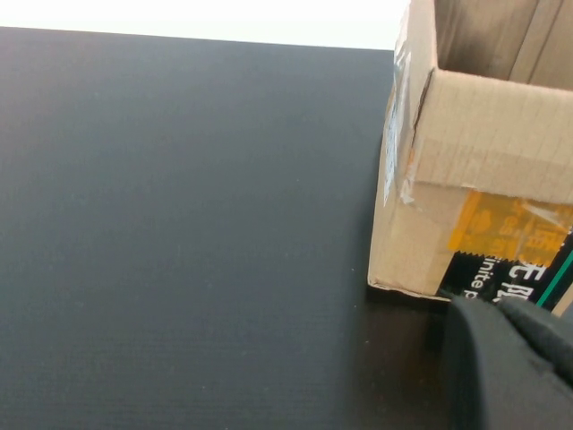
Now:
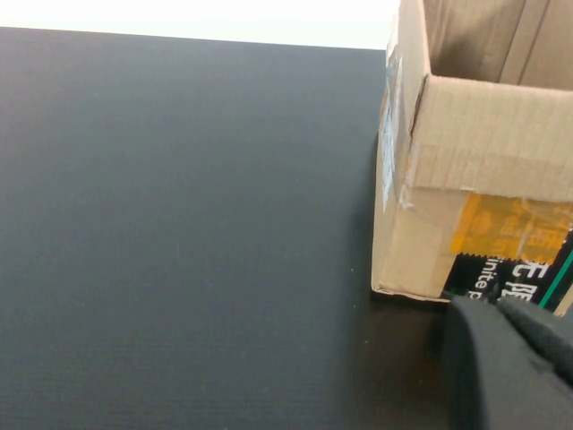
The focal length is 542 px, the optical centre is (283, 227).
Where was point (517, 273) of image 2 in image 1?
[514, 274]
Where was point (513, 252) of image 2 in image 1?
[511, 252]
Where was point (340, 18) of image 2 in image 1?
[351, 15]
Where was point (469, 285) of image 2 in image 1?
[465, 284]
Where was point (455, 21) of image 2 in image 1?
[465, 22]
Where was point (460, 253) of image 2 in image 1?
[458, 252]
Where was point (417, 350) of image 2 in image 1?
[410, 346]
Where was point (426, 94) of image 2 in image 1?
[432, 88]
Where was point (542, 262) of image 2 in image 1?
[539, 264]
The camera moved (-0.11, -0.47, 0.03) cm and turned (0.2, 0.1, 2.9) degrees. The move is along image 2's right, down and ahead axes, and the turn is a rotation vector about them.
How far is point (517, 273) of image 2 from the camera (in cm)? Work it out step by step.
In image 1: (514, 274)
Lens distortion: small
Without the rotation = (514, 274) rotated by (-0.2, -0.1, -2.9) degrees = (515, 264)
Shift in y = 264 - 273 = -9 px, too small to triangulate
Depth ~ 28.9 cm
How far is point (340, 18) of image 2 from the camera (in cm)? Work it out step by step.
In image 1: (351, 15)
Lens distortion: small
Without the rotation = (351, 15) rotated by (-0.2, -0.1, -2.9) degrees = (339, 14)
Shift in y = 14 - 18 = -4 px, too small to triangulate
Depth ~ 60.4 cm
